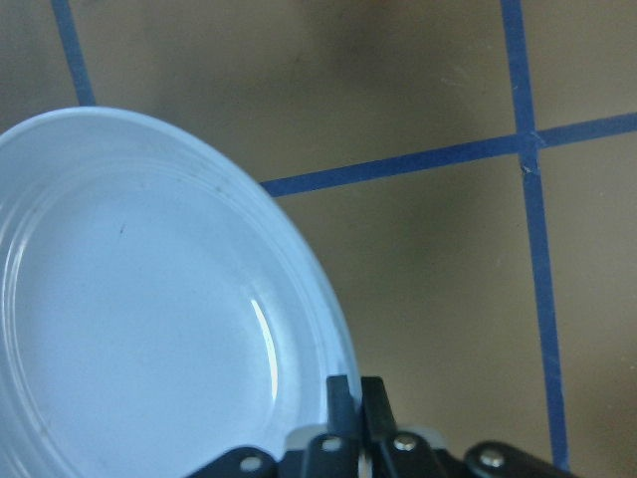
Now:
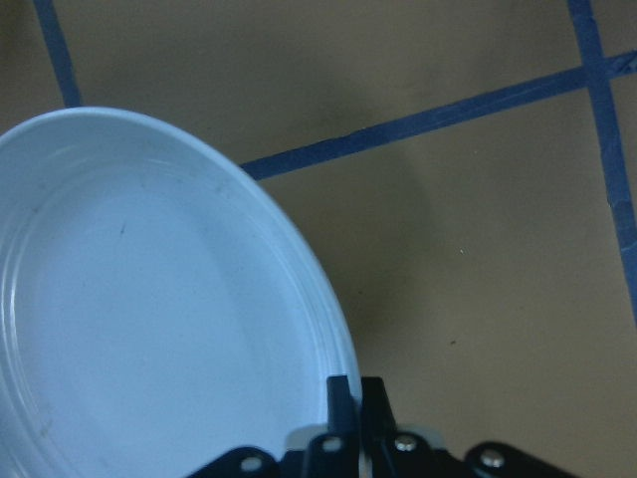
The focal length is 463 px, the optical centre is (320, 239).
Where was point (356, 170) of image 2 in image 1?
out of view
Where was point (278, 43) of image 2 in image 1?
out of view
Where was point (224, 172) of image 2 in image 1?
moved
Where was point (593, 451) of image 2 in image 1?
out of view
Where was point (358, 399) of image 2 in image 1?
on the gripper
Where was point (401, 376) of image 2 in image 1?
out of view
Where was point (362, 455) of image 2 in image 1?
on the gripper
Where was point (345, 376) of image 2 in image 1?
on the gripper
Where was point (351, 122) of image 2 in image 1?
out of view
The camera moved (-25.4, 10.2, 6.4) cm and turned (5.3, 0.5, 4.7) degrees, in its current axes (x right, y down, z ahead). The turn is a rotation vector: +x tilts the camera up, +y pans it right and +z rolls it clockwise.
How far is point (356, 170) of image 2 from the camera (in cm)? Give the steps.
In image 1: out of view, so can't triangulate
Depth by eye ≈ 22.6 cm
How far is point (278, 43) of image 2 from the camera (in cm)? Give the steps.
In image 1: out of view, so can't triangulate
Depth by eye ≈ 22.2 cm
